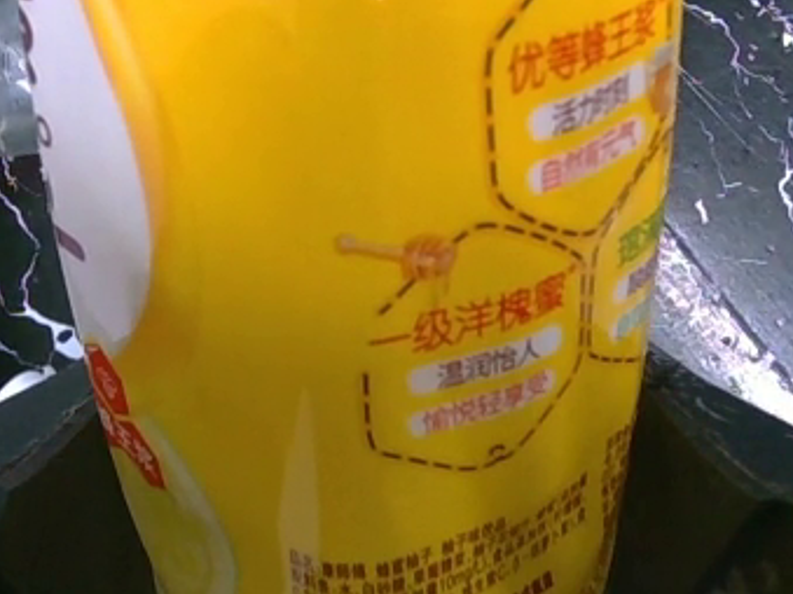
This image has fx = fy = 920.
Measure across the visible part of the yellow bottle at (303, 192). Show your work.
Actual size: about 5.4 cm
Endpoints: (51, 187), (664, 201)
Size in pixels = sqrt((664 - 51)^2 + (201 - 187)^2) = 613 px
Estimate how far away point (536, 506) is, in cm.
8.8
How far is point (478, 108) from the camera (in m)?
0.067
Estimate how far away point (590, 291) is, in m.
0.080
